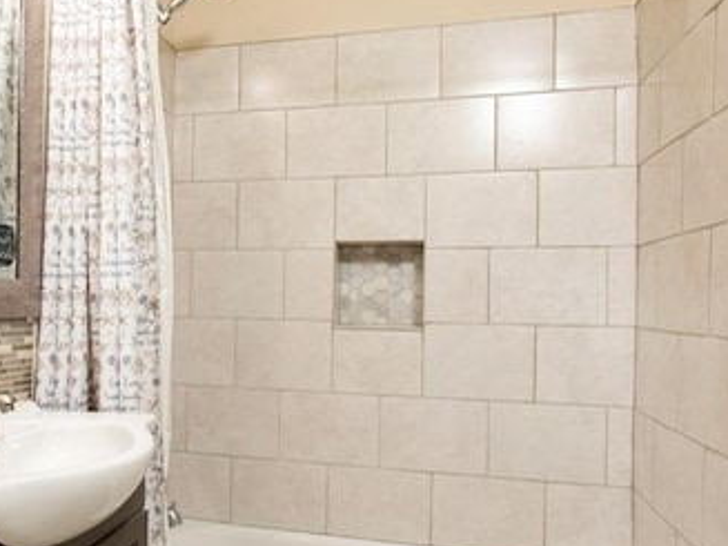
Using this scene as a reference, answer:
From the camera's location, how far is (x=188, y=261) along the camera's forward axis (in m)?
2.38

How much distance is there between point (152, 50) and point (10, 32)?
35 cm

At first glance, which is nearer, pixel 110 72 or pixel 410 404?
pixel 110 72

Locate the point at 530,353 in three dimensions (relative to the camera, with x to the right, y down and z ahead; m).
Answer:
(0.52, 0.26, 2.25)

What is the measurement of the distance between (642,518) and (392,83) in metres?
1.57

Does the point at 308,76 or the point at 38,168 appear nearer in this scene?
the point at 38,168

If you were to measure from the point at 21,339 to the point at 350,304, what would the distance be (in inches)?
47.1

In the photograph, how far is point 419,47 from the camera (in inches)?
91.9

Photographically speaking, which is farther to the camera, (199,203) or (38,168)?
(199,203)

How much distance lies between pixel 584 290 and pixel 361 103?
95cm

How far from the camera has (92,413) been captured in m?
1.45

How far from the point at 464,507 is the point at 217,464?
0.87 metres

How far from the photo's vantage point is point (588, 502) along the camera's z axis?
2.22 meters

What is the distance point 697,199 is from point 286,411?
4.48ft

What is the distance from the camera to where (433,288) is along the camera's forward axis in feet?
7.52

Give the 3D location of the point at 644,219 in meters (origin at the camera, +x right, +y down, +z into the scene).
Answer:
(0.81, -0.15, 2.17)

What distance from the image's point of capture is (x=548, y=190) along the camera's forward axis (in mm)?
2263

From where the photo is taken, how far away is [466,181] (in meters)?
2.29

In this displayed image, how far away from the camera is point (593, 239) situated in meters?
2.25

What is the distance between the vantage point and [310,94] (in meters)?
2.37

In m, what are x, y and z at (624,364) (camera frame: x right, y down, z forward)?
(0.78, 0.29, 2.23)
